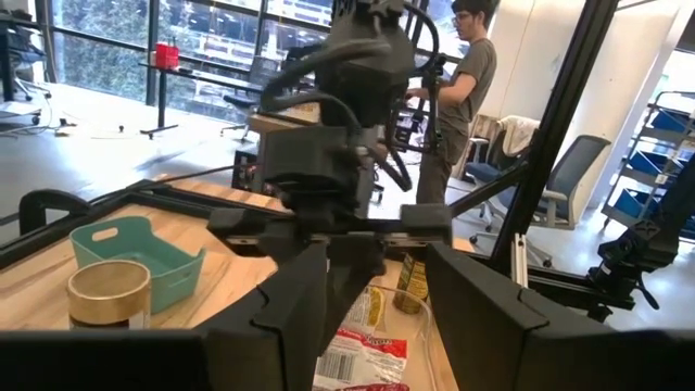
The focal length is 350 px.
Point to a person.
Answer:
(464, 77)

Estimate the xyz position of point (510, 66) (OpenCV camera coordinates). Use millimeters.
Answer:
(1824, -1495, 3954)

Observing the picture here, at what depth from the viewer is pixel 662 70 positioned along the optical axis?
355.5 centimetres

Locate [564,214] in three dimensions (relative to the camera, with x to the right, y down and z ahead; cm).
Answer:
(156.9, 11.4, 255.7)

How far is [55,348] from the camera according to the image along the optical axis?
3.4 centimetres

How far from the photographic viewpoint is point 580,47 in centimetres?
55.2

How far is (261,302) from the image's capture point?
67 millimetres

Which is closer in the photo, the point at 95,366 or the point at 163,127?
the point at 95,366

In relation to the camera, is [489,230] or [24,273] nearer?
[24,273]

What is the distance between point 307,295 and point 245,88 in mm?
4335

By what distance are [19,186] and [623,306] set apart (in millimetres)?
3252

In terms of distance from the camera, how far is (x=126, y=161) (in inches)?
125.60

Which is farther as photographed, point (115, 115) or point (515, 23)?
point (115, 115)

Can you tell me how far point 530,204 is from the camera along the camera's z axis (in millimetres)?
634

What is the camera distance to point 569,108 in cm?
58.0

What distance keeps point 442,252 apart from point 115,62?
543.8cm

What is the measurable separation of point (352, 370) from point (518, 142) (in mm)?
3757

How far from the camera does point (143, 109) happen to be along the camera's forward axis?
442.5 cm
